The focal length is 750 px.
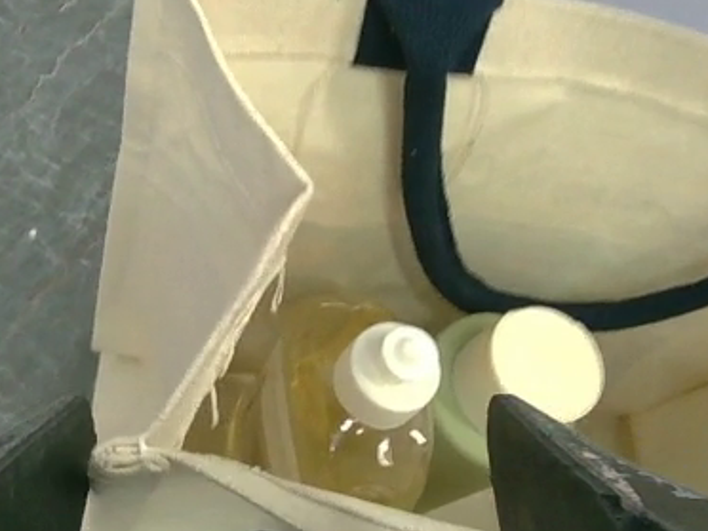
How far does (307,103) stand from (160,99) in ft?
0.147

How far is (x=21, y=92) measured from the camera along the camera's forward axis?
1.438 feet

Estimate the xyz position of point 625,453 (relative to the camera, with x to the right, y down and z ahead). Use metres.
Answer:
(0.157, 0.110, 0.437)

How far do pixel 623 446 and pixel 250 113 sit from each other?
1.166 ft

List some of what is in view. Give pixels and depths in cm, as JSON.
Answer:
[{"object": "bagged amber bottle", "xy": [381, 402], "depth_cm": 22.9}, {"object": "navy handle", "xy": [431, 183], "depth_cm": 25.4}, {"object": "canvas bag", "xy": [252, 145], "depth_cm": 17.0}]

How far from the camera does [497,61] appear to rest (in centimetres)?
23.3

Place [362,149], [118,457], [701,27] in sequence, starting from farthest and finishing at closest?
[701,27], [362,149], [118,457]

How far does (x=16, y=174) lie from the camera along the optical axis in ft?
1.356

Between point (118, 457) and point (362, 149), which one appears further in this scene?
point (362, 149)

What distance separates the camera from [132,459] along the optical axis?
0.421 feet

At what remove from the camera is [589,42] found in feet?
0.778

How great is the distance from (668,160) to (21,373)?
0.310m

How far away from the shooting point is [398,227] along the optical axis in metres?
0.288

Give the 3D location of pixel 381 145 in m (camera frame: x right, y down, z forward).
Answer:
(0.009, -0.039, 0.249)

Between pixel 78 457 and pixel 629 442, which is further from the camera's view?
pixel 629 442

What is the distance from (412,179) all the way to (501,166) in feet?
0.137

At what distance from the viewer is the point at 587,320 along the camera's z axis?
344 millimetres

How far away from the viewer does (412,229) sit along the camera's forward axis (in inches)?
10.81
